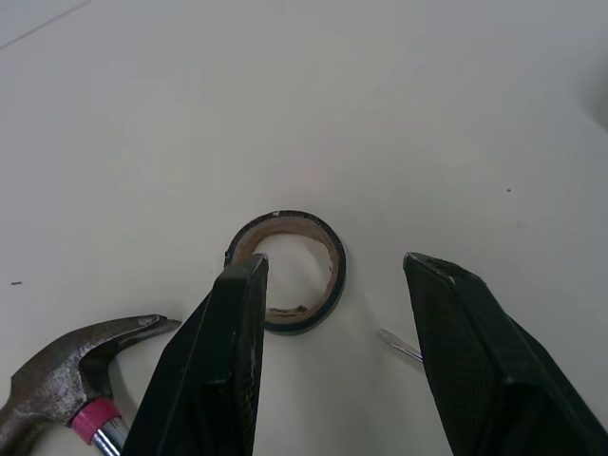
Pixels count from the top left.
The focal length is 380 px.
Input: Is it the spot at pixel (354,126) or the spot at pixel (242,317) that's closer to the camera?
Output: That would be the spot at pixel (242,317).
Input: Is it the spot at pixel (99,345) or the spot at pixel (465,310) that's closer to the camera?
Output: That would be the spot at pixel (465,310).
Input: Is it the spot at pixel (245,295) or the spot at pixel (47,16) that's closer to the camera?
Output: That would be the spot at pixel (245,295).
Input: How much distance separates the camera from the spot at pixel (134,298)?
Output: Maybe 14.1 centimetres.
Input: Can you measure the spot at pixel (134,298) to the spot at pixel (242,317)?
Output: 9.0 centimetres or so.
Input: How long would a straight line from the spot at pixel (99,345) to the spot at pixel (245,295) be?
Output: ~7.4 centimetres
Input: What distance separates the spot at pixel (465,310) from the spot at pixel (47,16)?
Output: About 28.0 centimetres apart.
